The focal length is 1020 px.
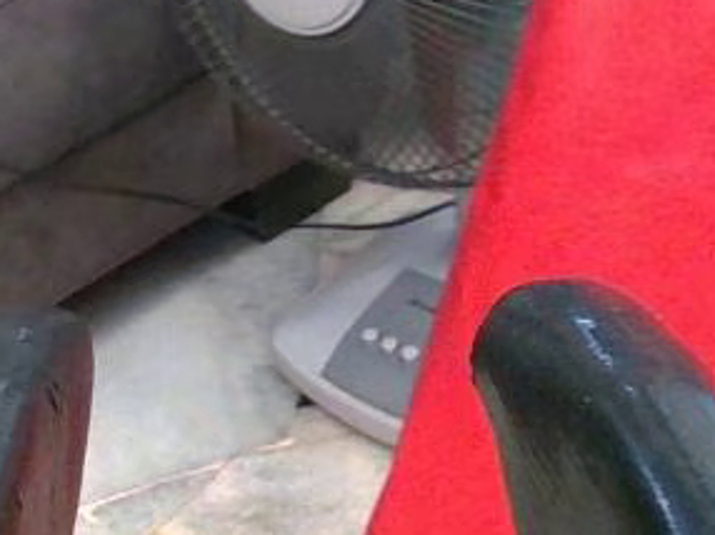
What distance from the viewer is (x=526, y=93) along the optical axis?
1.159 feet

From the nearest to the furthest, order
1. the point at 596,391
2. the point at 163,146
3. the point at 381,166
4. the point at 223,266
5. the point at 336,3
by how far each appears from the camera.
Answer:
the point at 596,391 < the point at 336,3 < the point at 381,166 < the point at 163,146 < the point at 223,266

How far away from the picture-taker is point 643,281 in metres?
0.327

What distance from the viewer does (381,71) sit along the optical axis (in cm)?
52.3

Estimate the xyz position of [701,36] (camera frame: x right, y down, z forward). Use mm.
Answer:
(101, -69, 320)

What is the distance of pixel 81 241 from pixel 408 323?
254mm

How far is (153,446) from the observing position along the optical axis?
30.08 inches

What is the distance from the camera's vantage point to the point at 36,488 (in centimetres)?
6.8

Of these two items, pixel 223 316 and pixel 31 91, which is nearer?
pixel 31 91

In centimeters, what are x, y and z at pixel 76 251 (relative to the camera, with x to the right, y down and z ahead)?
(-21.4, -1.2, 75.4)

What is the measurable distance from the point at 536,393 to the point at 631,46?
0.859ft

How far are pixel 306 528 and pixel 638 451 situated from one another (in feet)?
2.146

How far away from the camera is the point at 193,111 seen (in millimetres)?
780

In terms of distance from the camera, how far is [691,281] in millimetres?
318

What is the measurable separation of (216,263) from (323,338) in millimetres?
179

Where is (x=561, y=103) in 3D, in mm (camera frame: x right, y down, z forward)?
(65, -53, 343)

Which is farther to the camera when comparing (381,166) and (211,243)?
(211,243)

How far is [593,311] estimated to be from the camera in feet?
0.310

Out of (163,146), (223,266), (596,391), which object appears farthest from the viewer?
(223,266)

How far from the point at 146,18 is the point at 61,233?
0.565ft

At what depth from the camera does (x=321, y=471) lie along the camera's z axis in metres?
0.740

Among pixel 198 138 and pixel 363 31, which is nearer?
pixel 363 31

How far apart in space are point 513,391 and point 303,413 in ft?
2.280
